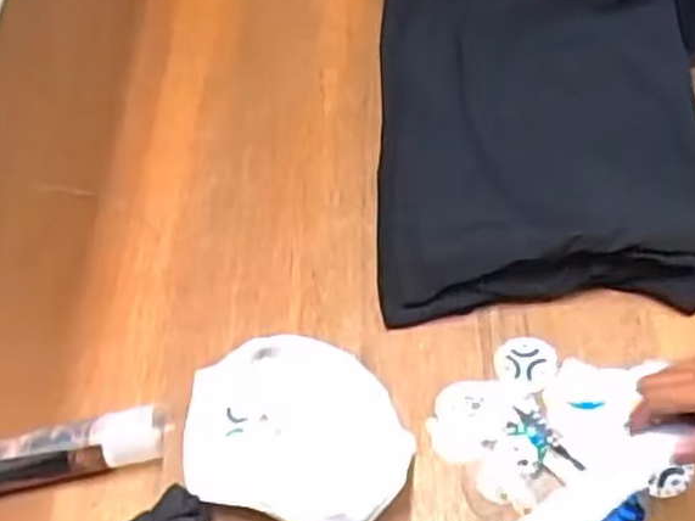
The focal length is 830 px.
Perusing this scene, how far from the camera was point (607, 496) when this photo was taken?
1.815 feet

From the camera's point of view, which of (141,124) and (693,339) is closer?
(693,339)

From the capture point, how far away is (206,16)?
1137 millimetres

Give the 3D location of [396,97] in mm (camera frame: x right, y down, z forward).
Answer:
(61, -199, 1013)

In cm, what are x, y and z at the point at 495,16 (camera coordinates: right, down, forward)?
(19.0, -31.1, 104.3)

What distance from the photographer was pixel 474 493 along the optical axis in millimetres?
689

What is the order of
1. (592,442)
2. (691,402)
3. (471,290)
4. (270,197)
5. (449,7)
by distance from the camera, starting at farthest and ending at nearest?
(449,7), (270,197), (471,290), (592,442), (691,402)

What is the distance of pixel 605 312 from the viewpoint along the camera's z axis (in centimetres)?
78.4

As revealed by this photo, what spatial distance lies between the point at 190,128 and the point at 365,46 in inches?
9.61

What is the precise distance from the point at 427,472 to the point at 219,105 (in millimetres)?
537

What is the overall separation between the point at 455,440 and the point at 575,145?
0.442m

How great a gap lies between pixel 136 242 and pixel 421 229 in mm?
312

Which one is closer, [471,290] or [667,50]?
[471,290]

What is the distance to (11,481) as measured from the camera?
0.742m

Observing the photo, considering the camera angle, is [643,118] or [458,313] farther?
[643,118]

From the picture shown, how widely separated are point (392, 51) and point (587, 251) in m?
0.413

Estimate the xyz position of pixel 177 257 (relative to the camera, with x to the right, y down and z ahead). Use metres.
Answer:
(-0.179, -0.003, 0.901)

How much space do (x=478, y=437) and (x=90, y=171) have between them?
0.551 metres

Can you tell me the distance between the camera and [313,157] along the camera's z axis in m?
0.967

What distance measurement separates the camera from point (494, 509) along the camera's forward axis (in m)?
0.676

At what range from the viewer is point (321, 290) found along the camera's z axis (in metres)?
0.850

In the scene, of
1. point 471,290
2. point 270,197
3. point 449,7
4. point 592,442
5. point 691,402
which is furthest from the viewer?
point 449,7

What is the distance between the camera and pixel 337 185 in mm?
936
